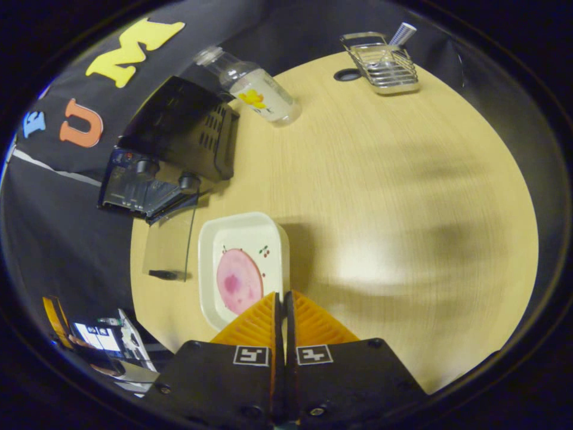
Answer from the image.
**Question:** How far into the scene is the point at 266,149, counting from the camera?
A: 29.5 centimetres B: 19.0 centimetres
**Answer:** A

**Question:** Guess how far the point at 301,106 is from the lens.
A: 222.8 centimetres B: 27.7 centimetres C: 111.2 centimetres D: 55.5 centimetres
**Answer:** B

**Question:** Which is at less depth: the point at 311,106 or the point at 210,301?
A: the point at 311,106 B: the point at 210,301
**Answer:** B

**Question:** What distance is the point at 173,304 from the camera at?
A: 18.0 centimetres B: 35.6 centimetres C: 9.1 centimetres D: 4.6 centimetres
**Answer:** B

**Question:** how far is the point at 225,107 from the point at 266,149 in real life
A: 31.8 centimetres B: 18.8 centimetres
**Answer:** B

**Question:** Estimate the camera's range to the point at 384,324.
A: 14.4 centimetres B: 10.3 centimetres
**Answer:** A

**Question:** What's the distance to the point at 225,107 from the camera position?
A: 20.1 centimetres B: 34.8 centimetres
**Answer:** B

